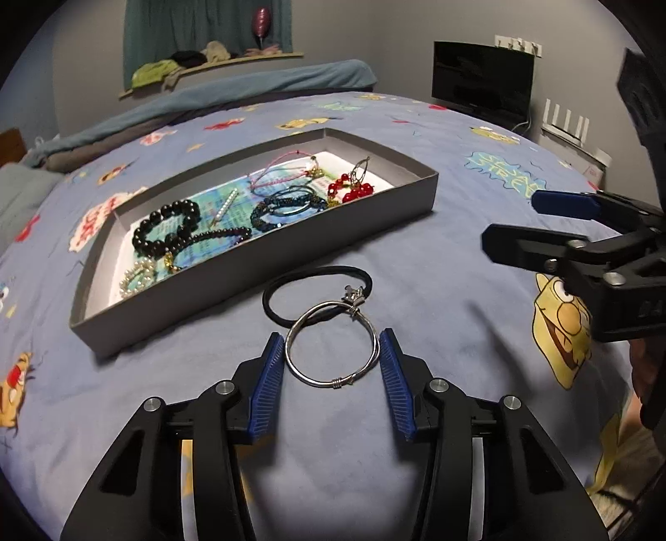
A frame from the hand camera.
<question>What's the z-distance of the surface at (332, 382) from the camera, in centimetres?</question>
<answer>I'd estimate 10.9 cm.</answer>
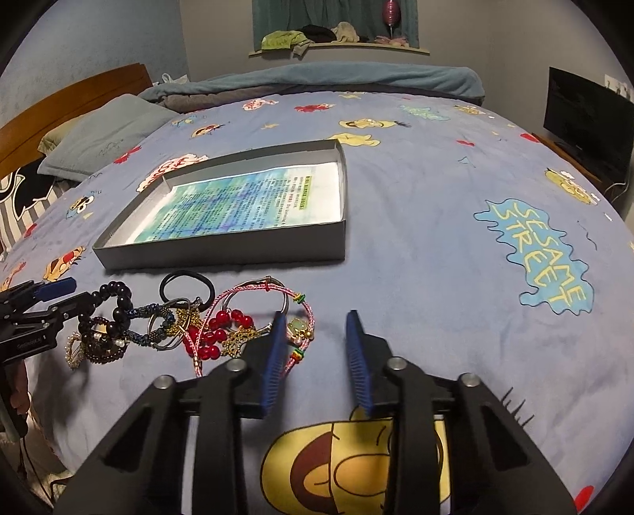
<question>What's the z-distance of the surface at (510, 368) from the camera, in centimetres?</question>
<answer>I'd estimate 10.4 cm.</answer>
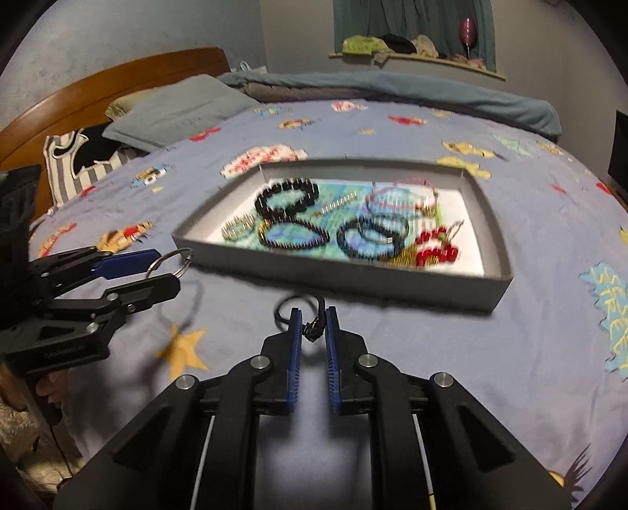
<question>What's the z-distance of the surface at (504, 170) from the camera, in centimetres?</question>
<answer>I'd estimate 31.4 cm.</answer>
